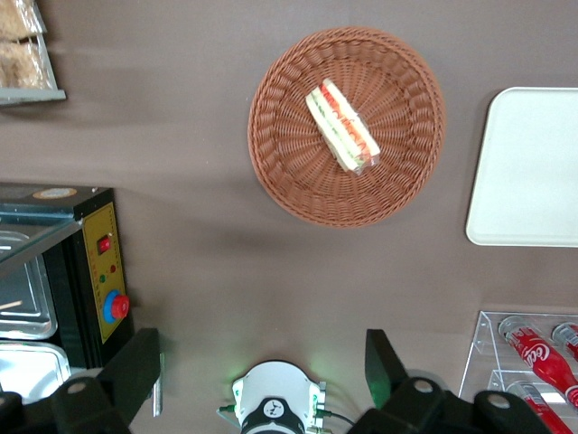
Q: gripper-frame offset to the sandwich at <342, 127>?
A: 8.5 centimeters to the right; 12.7 centimeters up; 34.4 centimeters forward.
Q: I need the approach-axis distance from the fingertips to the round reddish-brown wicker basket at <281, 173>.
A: Approx. 43.3 centimeters.
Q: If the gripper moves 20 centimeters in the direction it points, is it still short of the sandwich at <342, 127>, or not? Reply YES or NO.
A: YES.
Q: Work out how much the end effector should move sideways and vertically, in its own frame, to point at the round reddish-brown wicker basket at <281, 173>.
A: 0.2 centimeters to the left; 6.2 centimeters up.
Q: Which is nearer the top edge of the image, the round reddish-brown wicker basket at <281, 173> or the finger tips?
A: The round reddish-brown wicker basket at <281, 173>.
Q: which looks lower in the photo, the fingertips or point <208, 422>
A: Point <208, 422>.
